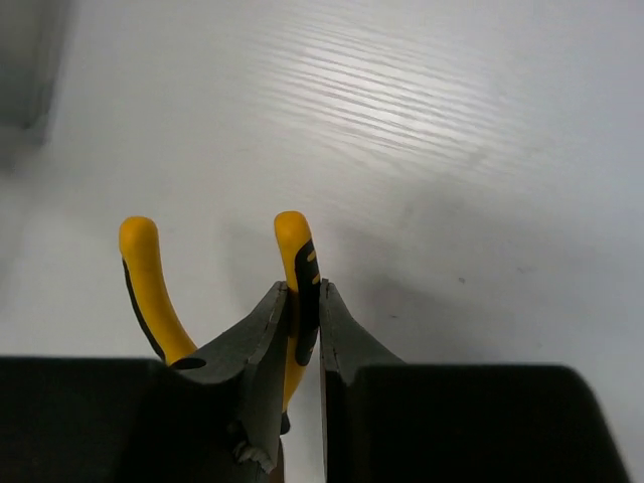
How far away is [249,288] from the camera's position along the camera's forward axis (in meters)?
0.233

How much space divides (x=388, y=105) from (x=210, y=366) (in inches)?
6.36

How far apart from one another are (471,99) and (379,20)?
0.058m

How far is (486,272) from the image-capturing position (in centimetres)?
19.5

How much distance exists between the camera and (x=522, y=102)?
0.584 feet

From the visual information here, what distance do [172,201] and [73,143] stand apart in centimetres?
7.8

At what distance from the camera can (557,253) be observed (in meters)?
0.185

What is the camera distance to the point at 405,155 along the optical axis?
19.6 centimetres

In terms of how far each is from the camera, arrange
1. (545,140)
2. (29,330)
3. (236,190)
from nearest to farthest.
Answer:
(545,140), (236,190), (29,330)

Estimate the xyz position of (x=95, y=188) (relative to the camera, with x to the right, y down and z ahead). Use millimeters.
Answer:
(-145, -37, 249)

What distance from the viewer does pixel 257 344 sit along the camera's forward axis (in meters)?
0.087

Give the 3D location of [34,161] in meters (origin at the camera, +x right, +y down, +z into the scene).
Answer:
(-0.190, -0.057, 0.258)

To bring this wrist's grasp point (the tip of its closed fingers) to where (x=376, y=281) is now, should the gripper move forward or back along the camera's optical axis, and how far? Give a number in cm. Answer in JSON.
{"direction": "forward", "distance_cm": 6.2}

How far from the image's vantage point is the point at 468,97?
0.184 meters

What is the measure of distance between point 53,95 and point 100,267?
11.2 cm

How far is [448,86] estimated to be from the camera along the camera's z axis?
185mm

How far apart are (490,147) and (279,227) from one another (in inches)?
4.59

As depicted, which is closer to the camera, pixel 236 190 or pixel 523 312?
pixel 523 312

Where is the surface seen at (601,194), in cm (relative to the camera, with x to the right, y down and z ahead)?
(12.6, -2.4, 17.6)

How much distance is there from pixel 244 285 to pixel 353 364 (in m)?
0.167

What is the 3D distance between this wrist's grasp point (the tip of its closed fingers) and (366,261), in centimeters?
6.9

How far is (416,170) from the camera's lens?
0.642 ft

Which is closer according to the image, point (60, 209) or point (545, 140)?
point (545, 140)

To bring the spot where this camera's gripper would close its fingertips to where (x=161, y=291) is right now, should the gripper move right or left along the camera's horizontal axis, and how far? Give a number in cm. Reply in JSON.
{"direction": "left", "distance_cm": 5.1}

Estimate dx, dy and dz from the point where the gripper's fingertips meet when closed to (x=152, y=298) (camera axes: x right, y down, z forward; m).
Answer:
(-0.053, 0.001, -0.012)

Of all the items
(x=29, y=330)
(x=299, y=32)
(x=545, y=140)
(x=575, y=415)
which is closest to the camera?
(x=575, y=415)

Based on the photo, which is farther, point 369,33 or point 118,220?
point 118,220
